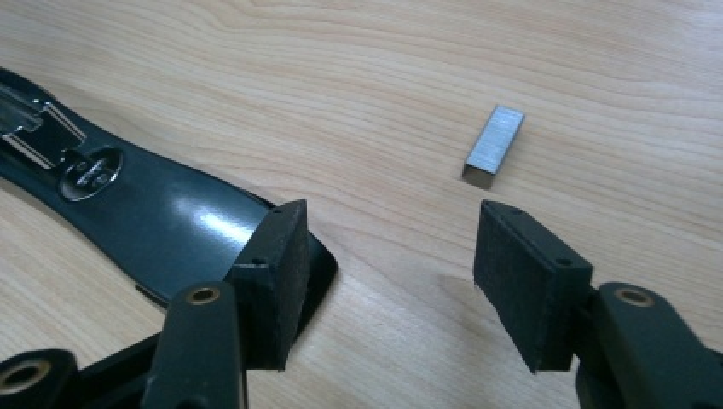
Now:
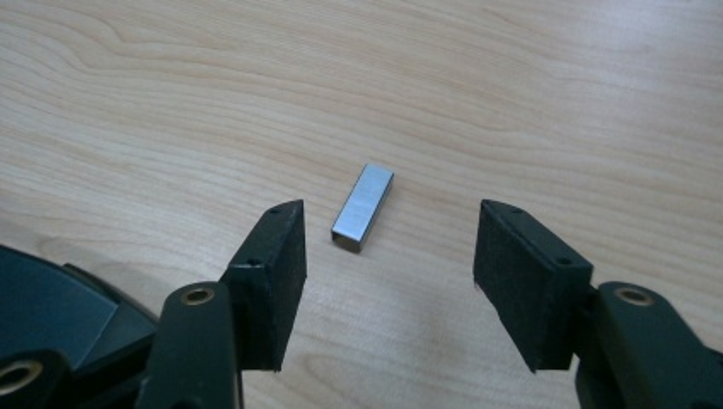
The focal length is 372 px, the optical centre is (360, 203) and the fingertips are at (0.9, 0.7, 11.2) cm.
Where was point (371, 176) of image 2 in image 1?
[498, 121]
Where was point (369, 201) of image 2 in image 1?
[498, 144]
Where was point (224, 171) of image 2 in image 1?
[352, 113]
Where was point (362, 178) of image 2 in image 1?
[490, 122]
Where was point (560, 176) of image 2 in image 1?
[710, 125]
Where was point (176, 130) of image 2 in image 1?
[306, 78]
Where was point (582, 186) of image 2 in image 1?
out of view
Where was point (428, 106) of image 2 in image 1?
[554, 58]
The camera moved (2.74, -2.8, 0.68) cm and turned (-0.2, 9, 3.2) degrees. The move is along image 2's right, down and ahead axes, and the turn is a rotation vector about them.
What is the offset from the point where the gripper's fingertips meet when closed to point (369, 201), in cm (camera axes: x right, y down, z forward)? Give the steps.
In image 1: (498, 144)
Lens distortion: small
With the camera's turn undone = (498, 144) rotated by (0.2, -9, -3.2) degrees = (431, 140)
Shift in x = 431 - 369 = 62 px
Pixels from centre = 431 - 360 = 71 px
Depth = (focal length * move right - pixels from centre * move ahead) / shift = (372 * 2.74 - 71 * 0.68) / 62 = (1019.28 - 48.28) / 62 = 971 / 62 = 15.7 cm
Right of the camera = (x - centre x) * depth / focal length = (369 - 360) * 15.7 / 372 = 0.4 cm
Down from the camera = (y - centre y) * depth / focal length = (201 - 203) * 15.7 / 372 = -0.1 cm
Offset = (right, down, depth) - fingertips = (0.4, -0.1, 15.7) - (0.9, 0.7, 11.2) = (-0.5, -0.8, 4.5) cm
Between the fingers? no
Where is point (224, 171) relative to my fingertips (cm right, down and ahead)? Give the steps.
In image 1: (352, 113)
Lens distortion: small
With the camera's turn undone = (352, 113) rotated by (0.2, -9, -3.2) degrees = (288, 112)
Shift in x = 288 - 224 = 64 px
Pixels from centre = 288 - 360 = -72 px
Depth = (focal length * move right - pixels from centre * move ahead) / shift = (372 * 2.74 - (-72) * 0.68) / 64 = (1019.28 - (-48.96)) / 64 = 1068.24 / 64 = 16.7 cm
Right of the camera = (x - centre x) * depth / focal length = (224 - 360) * 16.7 / 372 = -6.1 cm
Down from the camera = (y - centre y) * depth / focal length = (171 - 203) * 16.7 / 372 = -1.4 cm
Offset = (right, down, depth) - fingertips = (-6.1, -1.4, 16.7) - (0.9, 0.7, 11.2) = (-7.0, -2.1, 5.5) cm
Between the fingers? no
